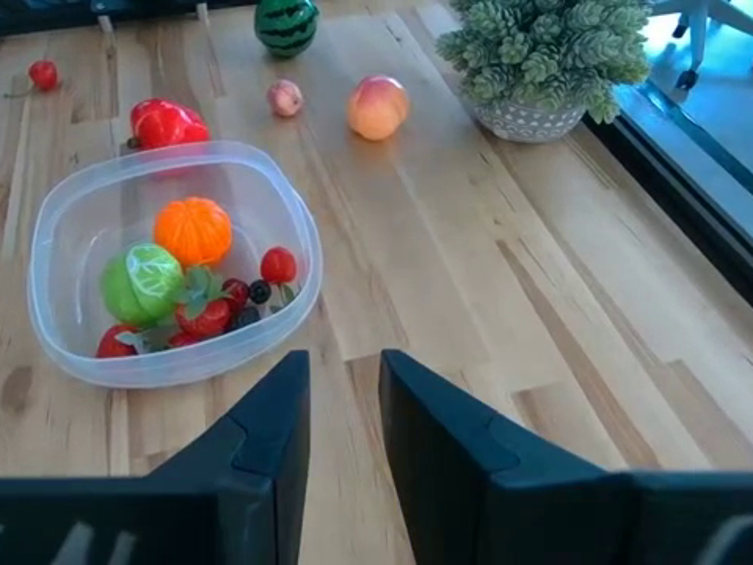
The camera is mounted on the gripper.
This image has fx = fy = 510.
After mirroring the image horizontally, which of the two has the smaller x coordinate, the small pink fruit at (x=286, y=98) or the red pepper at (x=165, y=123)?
the small pink fruit
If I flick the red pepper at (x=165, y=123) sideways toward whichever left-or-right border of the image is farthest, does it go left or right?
right
